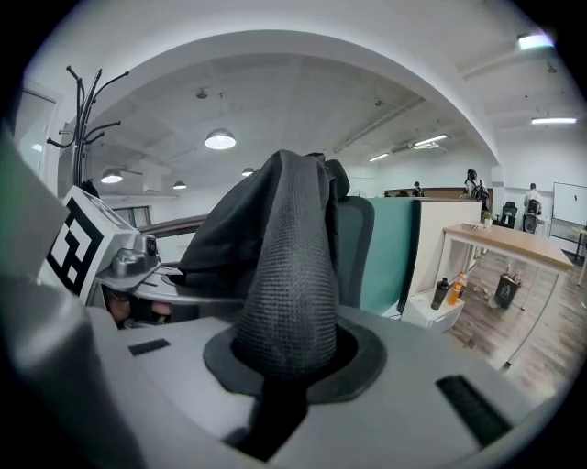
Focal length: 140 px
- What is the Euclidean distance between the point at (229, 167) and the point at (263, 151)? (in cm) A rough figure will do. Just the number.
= 133
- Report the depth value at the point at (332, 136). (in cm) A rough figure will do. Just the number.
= 412
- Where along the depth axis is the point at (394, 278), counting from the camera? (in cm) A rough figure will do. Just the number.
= 81
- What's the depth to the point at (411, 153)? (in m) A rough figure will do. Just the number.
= 4.10
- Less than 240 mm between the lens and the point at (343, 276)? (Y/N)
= N.
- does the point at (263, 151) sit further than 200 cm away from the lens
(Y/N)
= Y.
